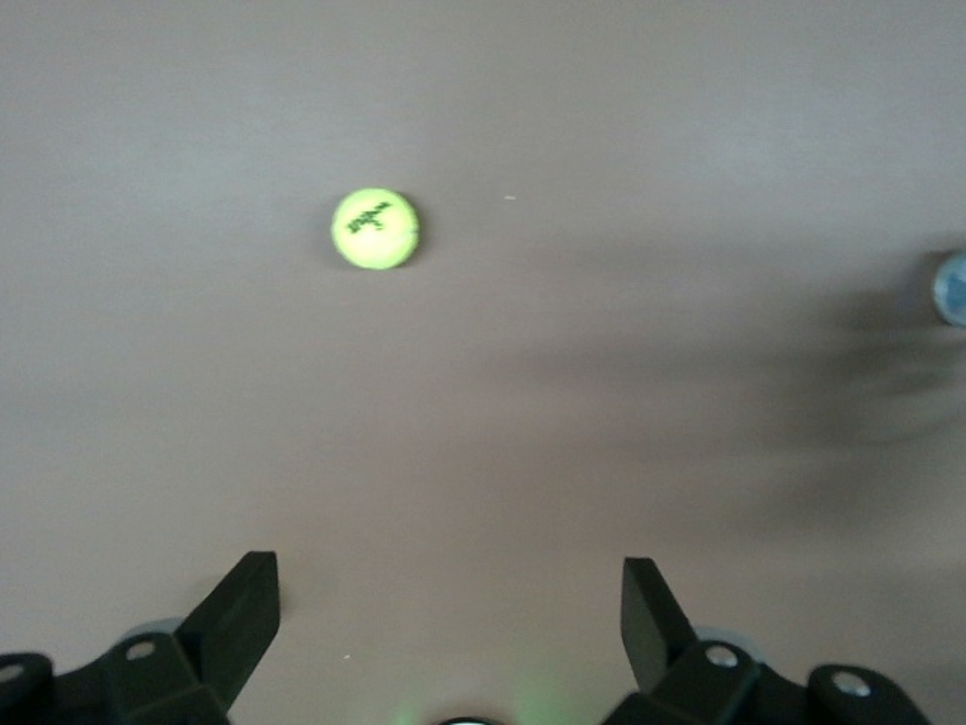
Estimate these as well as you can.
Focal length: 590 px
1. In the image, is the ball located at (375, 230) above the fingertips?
Yes.
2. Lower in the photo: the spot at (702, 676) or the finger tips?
The spot at (702, 676).
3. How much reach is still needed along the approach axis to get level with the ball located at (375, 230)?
Around 32.8 cm.
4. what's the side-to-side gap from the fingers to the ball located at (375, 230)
Left: 8.2 cm.
